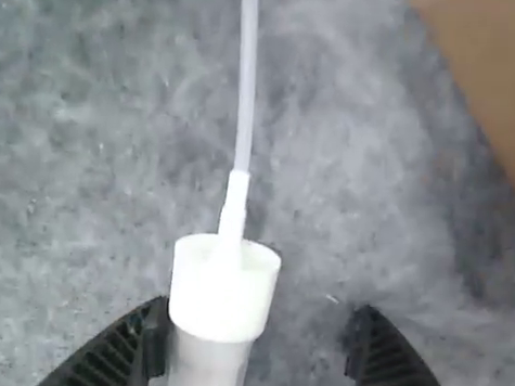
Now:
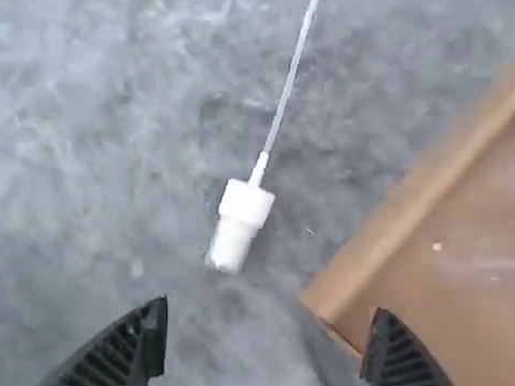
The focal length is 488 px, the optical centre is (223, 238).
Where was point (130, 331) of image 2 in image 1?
on the gripper
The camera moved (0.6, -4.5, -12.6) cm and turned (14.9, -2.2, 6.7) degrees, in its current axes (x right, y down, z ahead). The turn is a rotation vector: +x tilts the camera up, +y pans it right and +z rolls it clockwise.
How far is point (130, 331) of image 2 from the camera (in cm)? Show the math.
In image 1: it moves with the camera, so can't triangulate
Depth ≈ 11.9 cm
